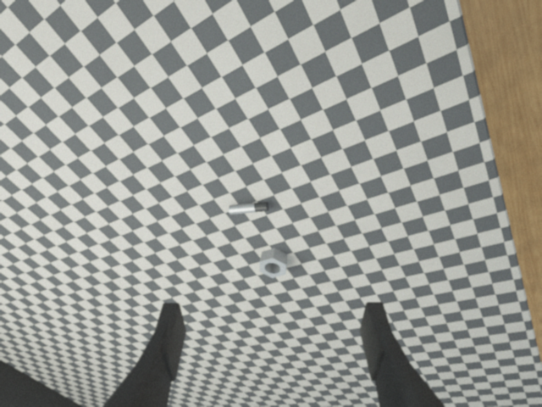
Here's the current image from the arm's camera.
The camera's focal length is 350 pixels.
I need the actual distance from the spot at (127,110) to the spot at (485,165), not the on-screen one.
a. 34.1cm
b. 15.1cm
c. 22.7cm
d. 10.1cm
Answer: a.
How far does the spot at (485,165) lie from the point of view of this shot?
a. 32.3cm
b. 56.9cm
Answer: a.
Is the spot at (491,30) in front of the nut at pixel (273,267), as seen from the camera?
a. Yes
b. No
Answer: b.
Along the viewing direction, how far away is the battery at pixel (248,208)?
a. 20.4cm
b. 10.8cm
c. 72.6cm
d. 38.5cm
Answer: d.
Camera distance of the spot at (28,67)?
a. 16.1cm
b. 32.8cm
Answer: b.
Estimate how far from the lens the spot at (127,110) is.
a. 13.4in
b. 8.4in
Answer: a.
